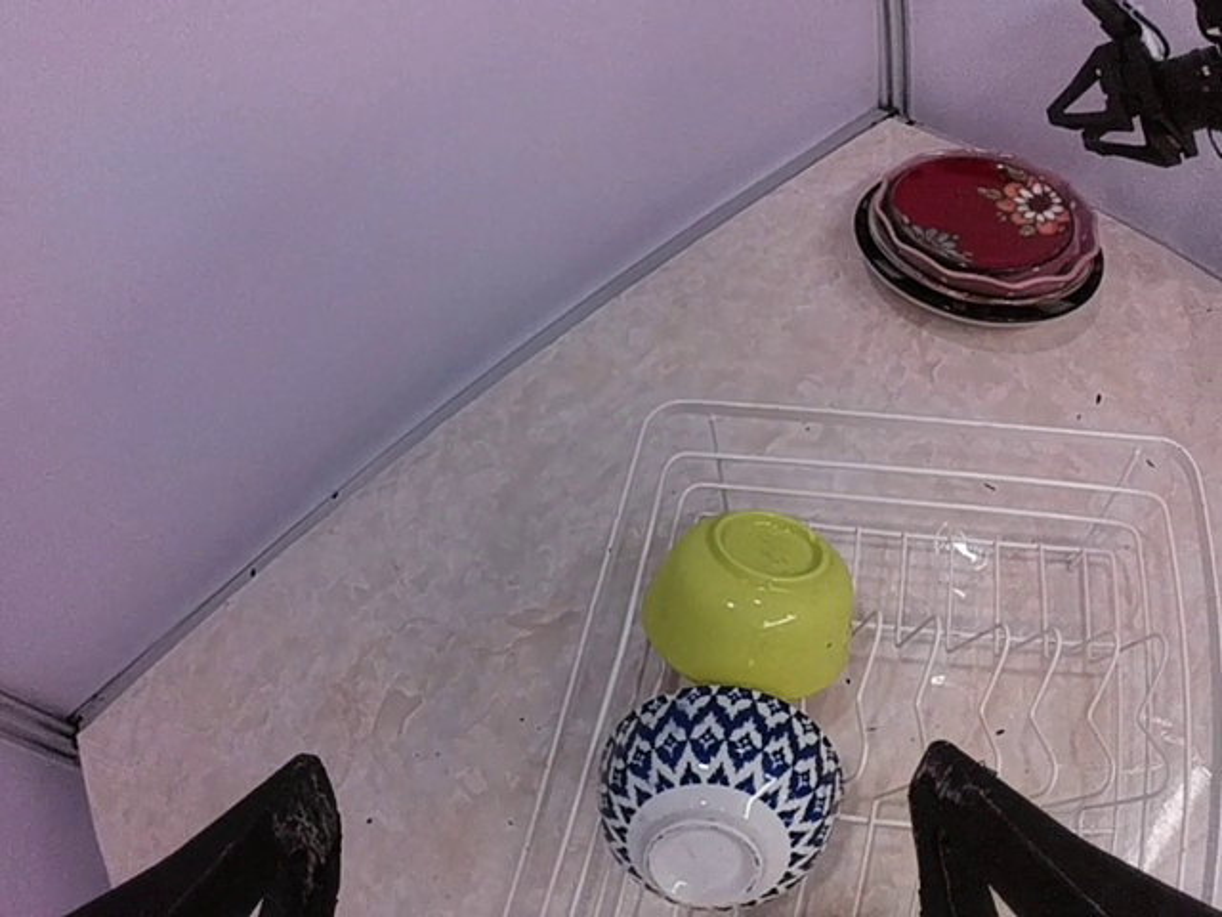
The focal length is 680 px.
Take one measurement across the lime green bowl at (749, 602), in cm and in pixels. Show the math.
Real size ≈ 9.8 cm
Edge pixels: (654, 582), (851, 620)
Size in the image = √((851 − 654)² + (620 − 582)²) = 201 px
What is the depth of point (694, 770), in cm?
24.8
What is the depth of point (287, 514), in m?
0.551
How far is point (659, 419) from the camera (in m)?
0.506
